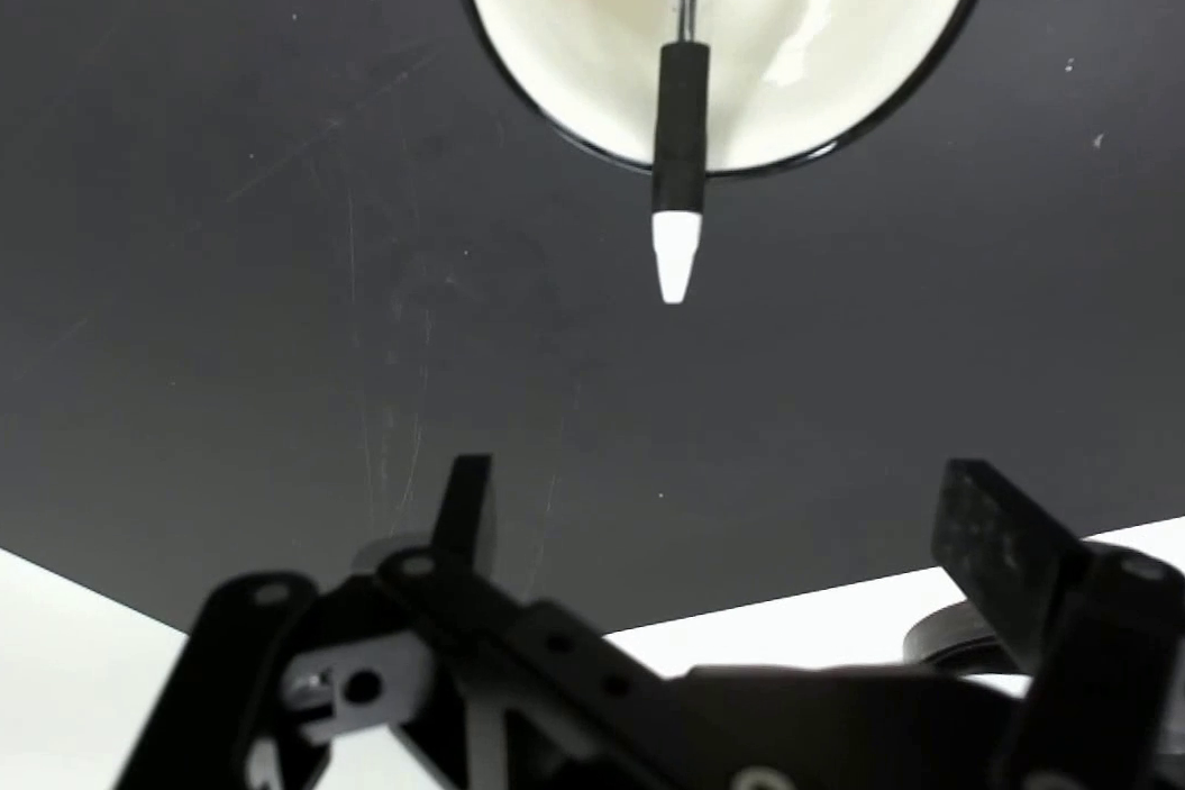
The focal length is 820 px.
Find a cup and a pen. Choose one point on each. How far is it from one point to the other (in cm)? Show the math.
Cup: at (572, 76), depth ≈ 17.9 cm
Pen: at (682, 127), depth ≈ 16.6 cm
Gap across the image ≈ 2.7 cm
Depth gap = 17.9 - 16.6 = 1.3 cm
Distance = √(gap across the image² + depth gap²) = √(2.7² + 1.3²) = 3.0 cm
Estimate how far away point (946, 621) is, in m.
0.519
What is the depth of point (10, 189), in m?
0.353
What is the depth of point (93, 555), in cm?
66.3
